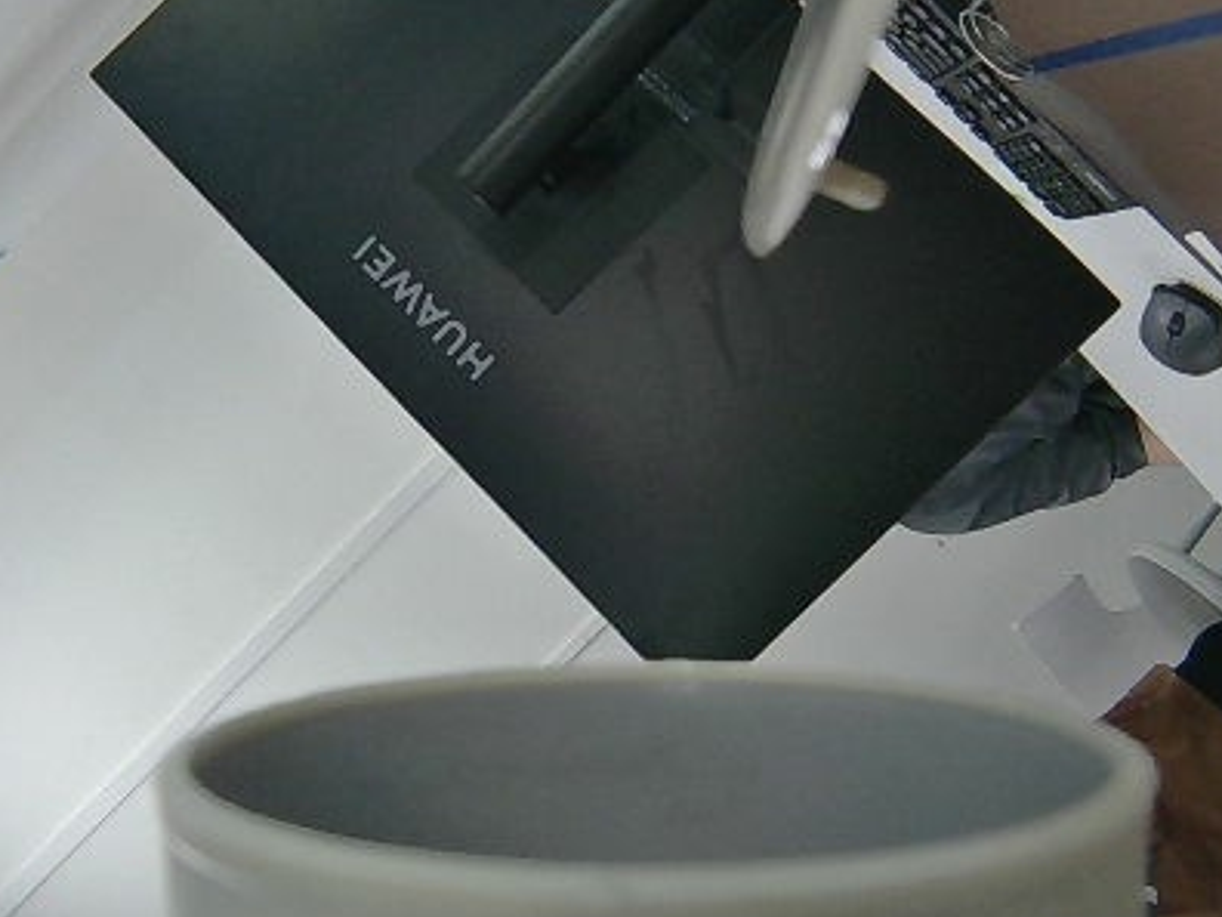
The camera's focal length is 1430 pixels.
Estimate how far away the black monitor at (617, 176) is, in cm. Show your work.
Actual size: about 31.0 cm
Edges: (393, 394), (792, 7)
Size in the image = sqrt((792 - 393)^2 + (394 - 7)^2) = 556 px
Distance = focal length * actual size / size in the image = 1430 * 31.0 / 556 = 79.7 cm
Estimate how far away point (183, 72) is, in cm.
86.3
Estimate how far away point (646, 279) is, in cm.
78.8
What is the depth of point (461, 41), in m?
0.828
